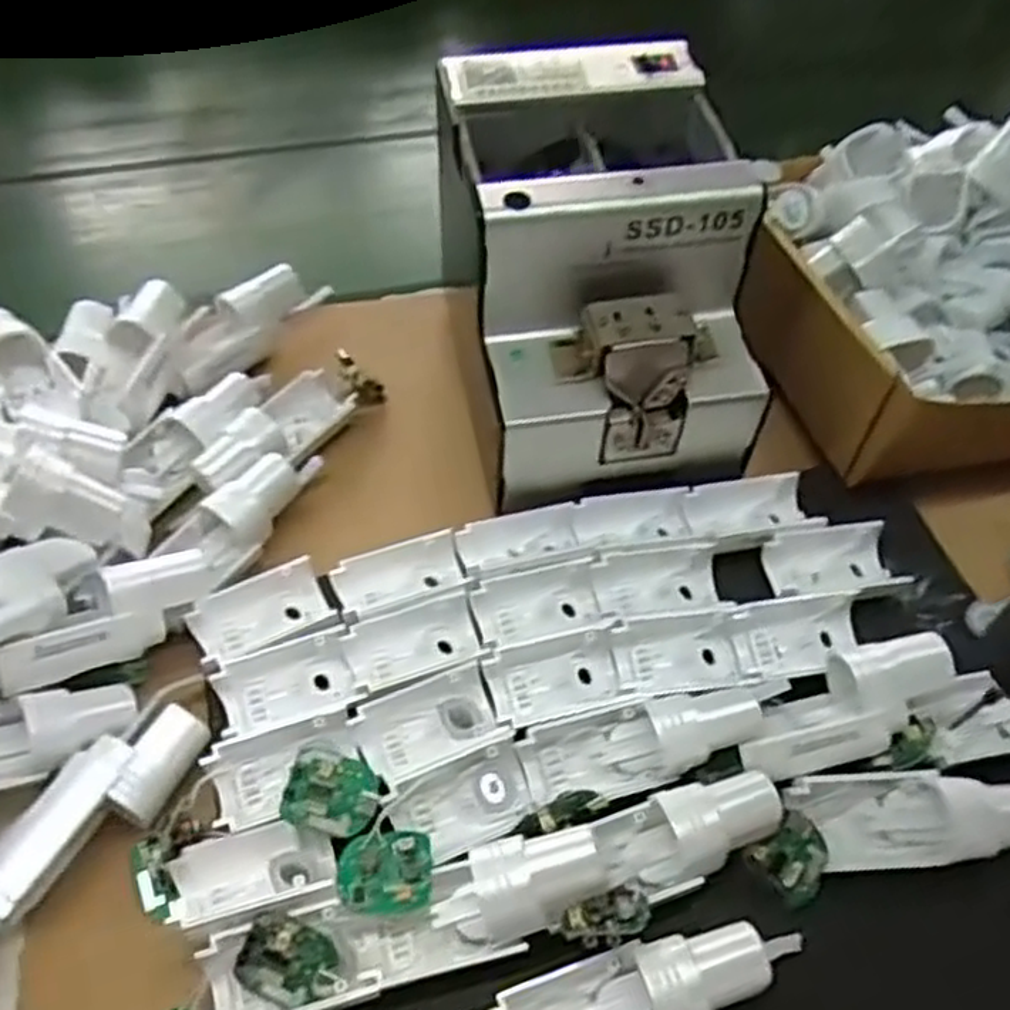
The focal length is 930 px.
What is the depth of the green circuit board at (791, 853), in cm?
34.5
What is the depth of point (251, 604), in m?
0.40
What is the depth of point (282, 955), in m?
0.32
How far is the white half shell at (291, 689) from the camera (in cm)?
38.7
